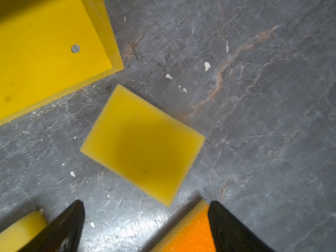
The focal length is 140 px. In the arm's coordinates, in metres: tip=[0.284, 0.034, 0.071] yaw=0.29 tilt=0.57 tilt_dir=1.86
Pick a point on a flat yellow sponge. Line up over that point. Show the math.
Flat yellow sponge: at (141, 146)
Where the gripper would land: (149, 188)
Gap right in the picture: about -0.008 m
Gap up in the picture: about 0.037 m
Picture right, in the arm's axes = (cos(yaw), sin(yaw)) = (cos(0.29), sin(0.29)) = (0.958, 0.286)
Picture up, in the arm's axes = (-sin(yaw), cos(yaw)) = (-0.286, 0.958)
Move = gap right * picture right + gap up * picture up = -0.008 * (0.958, 0.286) + 0.037 * (-0.286, 0.958) = (-0.018, 0.033) m
Target = tip + move = (0.284, 0.034) + (-0.018, 0.033) = (0.266, 0.067) m
Distance to move = sqrt((-0.018)^2 + 0.033^2) = 0.038 m
Lined up already (within 0.02 m)? 0.038 >= 0.02, so no
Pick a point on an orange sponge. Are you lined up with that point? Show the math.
Orange sponge: at (190, 235)
Where the gripper would land: (149, 188)
Gap right in the picture: about 0.040 m
Gap up in the picture: about -0.045 m
Picture right, in the arm's axes = (cos(yaw), sin(yaw)) = (cos(0.29), sin(0.29)) = (0.958, 0.286)
Picture up, in the arm's axes = (-sin(yaw), cos(yaw)) = (-0.286, 0.958)
Move = gap right * picture right + gap up * picture up = 0.040 * (0.958, 0.286) + (-0.045) * (-0.286, 0.958) = (0.051, -0.032) m
Target = tip + move = (0.284, 0.034) + (0.051, -0.032) = (0.335, 0.002) m
Distance to move = sqrt(0.051^2 + (-0.032)^2) = 0.060 m
Lined up (within 0.02 m)? 0.060 >= 0.02, so no
